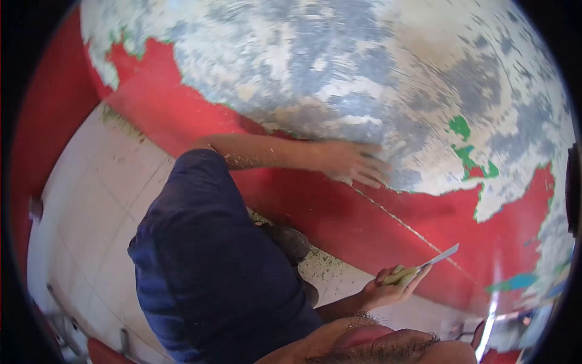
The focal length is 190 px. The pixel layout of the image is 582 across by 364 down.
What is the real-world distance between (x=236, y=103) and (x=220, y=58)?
121mm

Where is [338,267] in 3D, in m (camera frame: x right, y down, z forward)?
(0.241, 0.443, 0.987)

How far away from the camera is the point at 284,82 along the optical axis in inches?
11.63

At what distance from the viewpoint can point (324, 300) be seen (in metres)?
0.86

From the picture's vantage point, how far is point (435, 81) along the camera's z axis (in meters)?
0.17

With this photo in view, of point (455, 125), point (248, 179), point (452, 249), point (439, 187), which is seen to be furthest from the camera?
point (248, 179)

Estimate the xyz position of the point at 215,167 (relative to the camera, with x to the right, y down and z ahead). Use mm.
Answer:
(-118, -33, 254)

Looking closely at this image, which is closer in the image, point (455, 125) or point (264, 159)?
point (455, 125)

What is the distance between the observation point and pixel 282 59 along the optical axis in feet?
0.84

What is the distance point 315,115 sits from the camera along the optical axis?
1.094 ft

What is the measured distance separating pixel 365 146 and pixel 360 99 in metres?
0.10

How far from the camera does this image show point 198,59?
0.30 metres

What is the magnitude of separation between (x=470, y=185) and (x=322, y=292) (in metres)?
0.90

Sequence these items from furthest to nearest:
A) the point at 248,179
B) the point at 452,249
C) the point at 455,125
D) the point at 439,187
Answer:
the point at 248,179 → the point at 439,187 → the point at 452,249 → the point at 455,125

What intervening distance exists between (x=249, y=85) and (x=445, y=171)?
42.9 centimetres

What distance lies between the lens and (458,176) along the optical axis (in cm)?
26.3

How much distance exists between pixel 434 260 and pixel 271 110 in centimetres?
45.9

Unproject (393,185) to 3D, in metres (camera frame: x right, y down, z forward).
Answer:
(0.219, -0.010, 0.380)

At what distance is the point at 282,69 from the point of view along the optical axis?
0.902 feet

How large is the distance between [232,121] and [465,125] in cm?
52.1

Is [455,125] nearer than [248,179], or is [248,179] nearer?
[455,125]

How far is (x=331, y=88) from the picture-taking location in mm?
272

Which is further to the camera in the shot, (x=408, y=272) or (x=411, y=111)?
(x=408, y=272)
